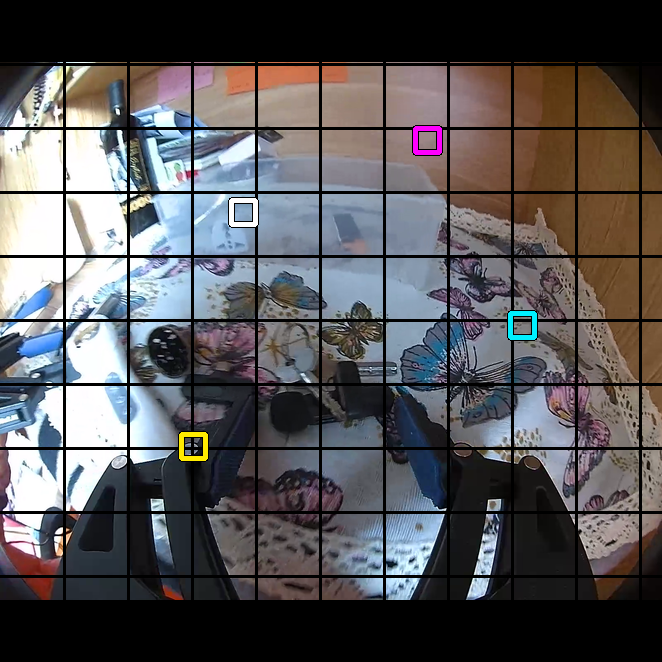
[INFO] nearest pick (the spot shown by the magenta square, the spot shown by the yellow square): the spot shown by the yellow square
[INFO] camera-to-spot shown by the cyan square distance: 158 millimeters
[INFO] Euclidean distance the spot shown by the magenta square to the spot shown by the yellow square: 444 millimeters
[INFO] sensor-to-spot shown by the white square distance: 181 millimeters
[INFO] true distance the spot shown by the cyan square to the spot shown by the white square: 240 millimeters
